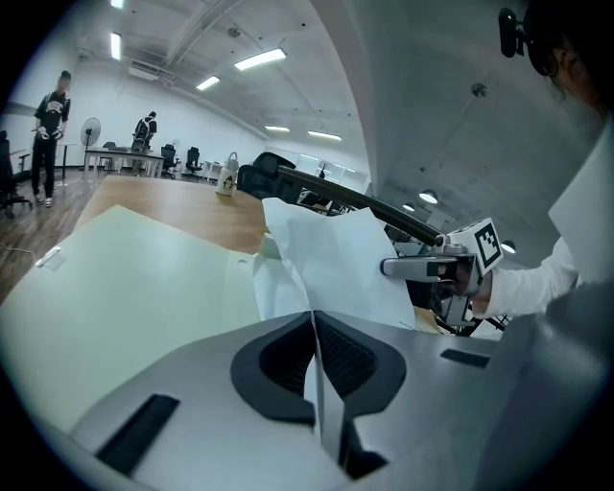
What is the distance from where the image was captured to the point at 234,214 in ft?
1.535

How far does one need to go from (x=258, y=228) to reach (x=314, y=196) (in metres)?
1.739

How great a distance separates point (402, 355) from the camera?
0.048 meters

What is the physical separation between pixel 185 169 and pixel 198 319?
614.6 cm

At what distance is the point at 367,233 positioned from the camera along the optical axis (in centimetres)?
20.0

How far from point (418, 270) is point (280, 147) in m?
6.488

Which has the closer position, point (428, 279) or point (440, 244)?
point (428, 279)

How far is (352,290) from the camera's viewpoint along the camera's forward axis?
16.7 centimetres

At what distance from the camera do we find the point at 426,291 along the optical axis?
0.601ft

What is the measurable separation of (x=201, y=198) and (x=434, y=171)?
514.4 cm

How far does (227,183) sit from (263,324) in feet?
2.384

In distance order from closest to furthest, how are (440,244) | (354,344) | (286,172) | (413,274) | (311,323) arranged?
(354,344), (311,323), (413,274), (440,244), (286,172)

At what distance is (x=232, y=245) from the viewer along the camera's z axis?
293 millimetres

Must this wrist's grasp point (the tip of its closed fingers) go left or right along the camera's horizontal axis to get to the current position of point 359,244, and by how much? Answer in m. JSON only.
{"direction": "right", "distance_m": 0.064}

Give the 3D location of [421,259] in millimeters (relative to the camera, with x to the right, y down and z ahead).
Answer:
(146, 22, 156)

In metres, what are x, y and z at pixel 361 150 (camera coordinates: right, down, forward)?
(1.938, -3.318, 4.500)

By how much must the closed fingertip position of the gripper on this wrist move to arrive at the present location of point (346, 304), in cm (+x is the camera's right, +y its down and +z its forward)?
(3.8, 1.9, 4.7)

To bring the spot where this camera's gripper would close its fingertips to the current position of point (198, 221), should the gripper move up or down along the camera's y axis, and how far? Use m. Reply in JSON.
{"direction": "up", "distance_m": 0.108}

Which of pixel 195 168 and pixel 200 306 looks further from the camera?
pixel 195 168

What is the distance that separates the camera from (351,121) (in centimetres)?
349.4

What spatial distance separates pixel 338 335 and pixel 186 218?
40.9 centimetres

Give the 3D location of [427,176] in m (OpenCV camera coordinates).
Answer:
(3.707, -2.027, 3.481)

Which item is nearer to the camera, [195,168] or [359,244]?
[359,244]

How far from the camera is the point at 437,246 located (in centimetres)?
19.6

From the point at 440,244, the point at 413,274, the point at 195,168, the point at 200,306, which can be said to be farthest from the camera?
the point at 195,168

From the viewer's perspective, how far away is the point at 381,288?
0.176m

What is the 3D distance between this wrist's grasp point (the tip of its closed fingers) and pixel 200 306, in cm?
13.4
